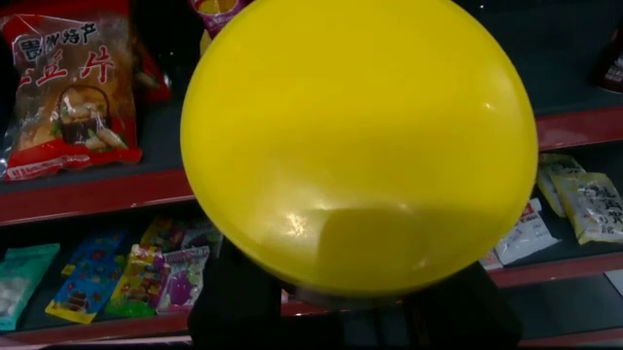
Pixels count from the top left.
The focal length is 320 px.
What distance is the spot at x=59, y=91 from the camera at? About 0.388 meters
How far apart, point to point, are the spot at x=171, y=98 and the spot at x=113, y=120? About 0.119 meters
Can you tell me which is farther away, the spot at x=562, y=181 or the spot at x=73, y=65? The spot at x=562, y=181
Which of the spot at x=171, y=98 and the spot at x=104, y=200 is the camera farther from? The spot at x=171, y=98
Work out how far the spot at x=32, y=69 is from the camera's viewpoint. About 0.414 meters
